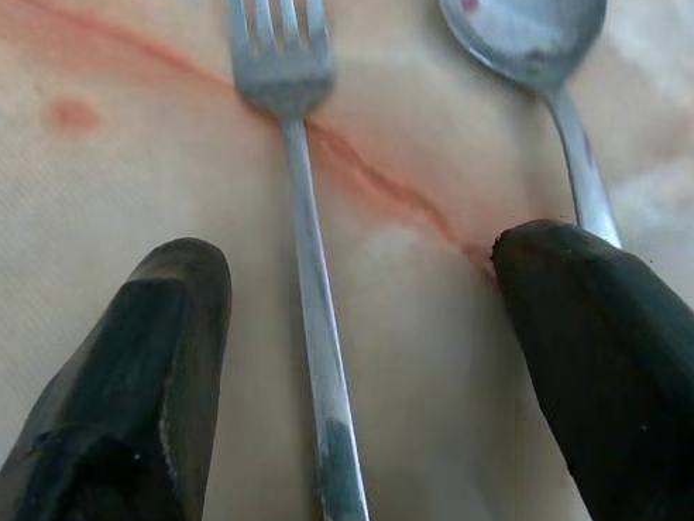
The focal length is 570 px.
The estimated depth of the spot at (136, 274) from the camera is 8.1 centimetres.
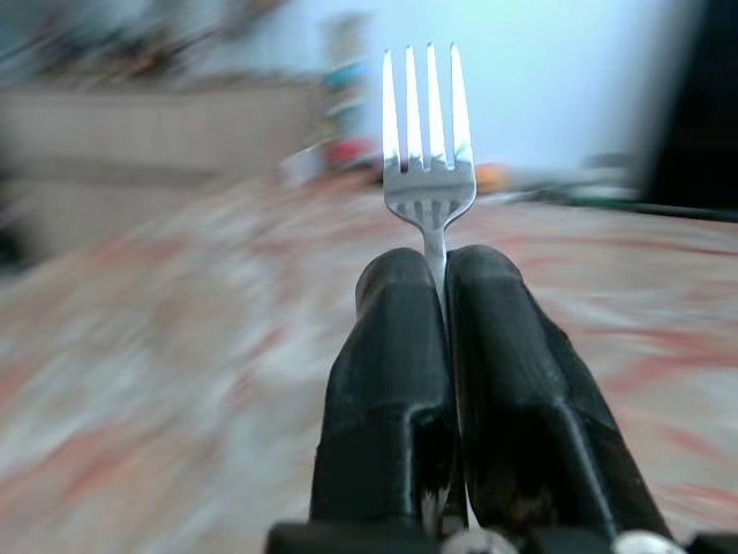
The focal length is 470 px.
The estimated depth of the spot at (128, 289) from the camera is 45.3 centimetres.
